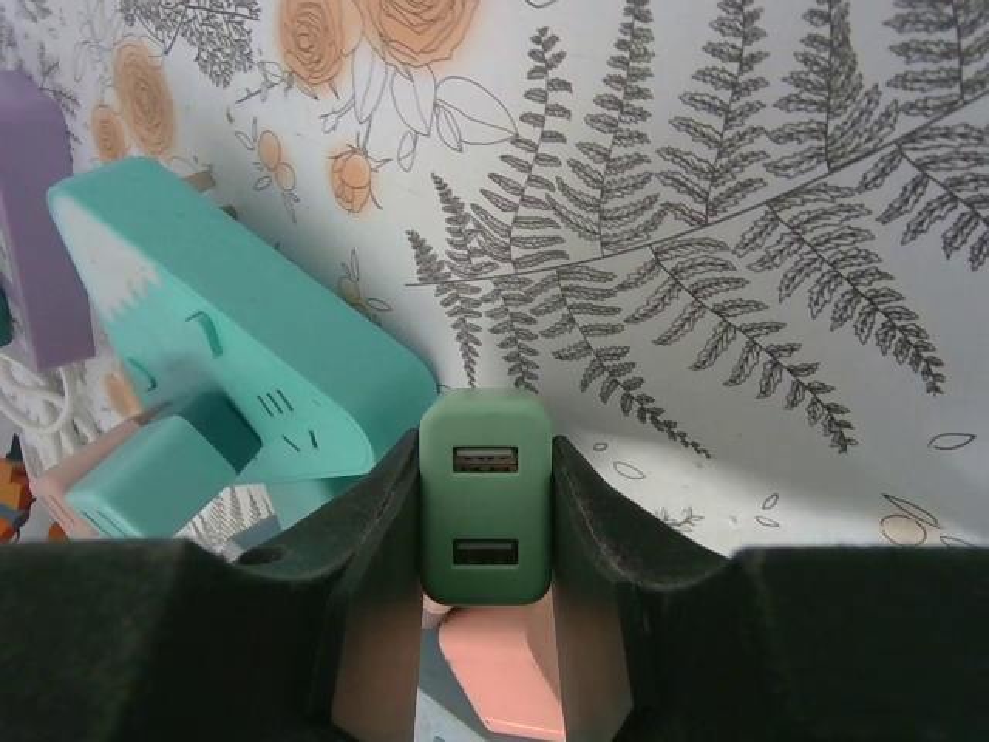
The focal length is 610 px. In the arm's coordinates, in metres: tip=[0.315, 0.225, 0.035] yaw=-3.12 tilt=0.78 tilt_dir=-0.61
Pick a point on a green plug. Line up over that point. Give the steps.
Green plug: at (486, 439)
Going straight down, the gripper lands at: (542, 412)
Error right in the image ≈ 0.016 m (measured in the arm's xy plane; from this camera angle, the point appears left of the landing spot)
Error up in the image ≈ 0.019 m (measured in the arm's xy plane; from this camera angle, the point appears below the landing spot)
Image right, in the arm's axes = (cos(yaw), sin(yaw)) = (cos(-3.12), sin(-3.12)) = (-1.000, -0.022)
Image up, in the arm's axes = (-sin(yaw), cos(yaw)) = (0.022, -1.000)
Move = error right · image right + error up · image up = 0.016 · (-1.000, -0.022) + 0.019 · (0.022, -1.000) = (-0.016, -0.019) m
Goal = tip + move = (0.315, 0.225) + (-0.016, -0.019) = (0.299, 0.206) m
Distance to move = √((-0.016)² + (-0.019)²) = 0.025 m
Lined up before moving (within 0.02 m)? 0.025 ≥ 0.02, so no
